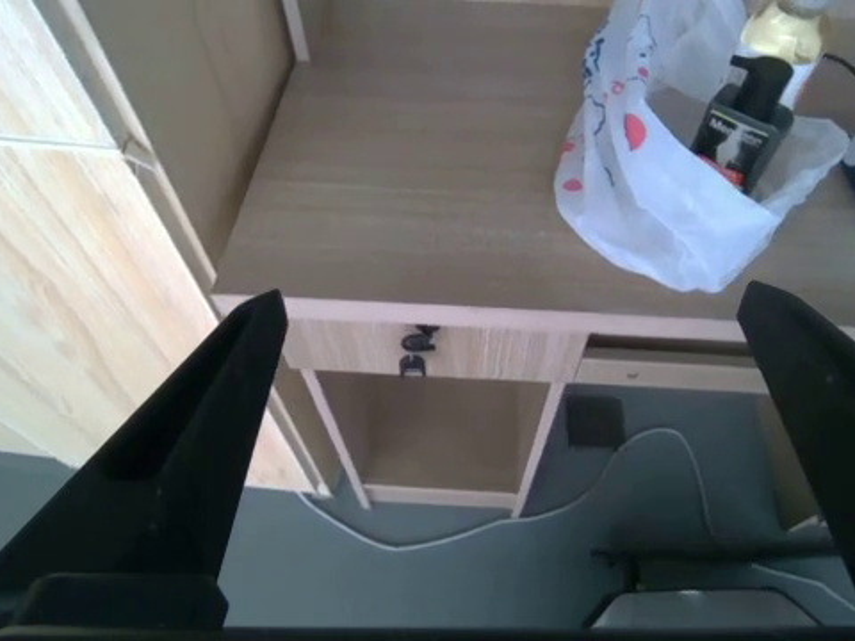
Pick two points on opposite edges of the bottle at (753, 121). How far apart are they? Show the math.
Real size ≈ 5.8 cm
Opposite edges: (713, 101), (783, 136)
Apparent size = sqrt((783 - 713)^2 + (136 - 101)^2) = 78 px
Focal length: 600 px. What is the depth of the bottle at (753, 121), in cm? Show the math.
Distance = focal length * real size / apparent size = 600 * 5.8 / 78 = 44.6 cm
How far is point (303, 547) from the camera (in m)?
1.034
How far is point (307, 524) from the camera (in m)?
1.057
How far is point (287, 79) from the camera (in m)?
0.636
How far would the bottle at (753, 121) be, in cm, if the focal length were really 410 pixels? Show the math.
Distance = focal length * real size / apparent size = 410 * 5.8 / 78 = 30.5 cm
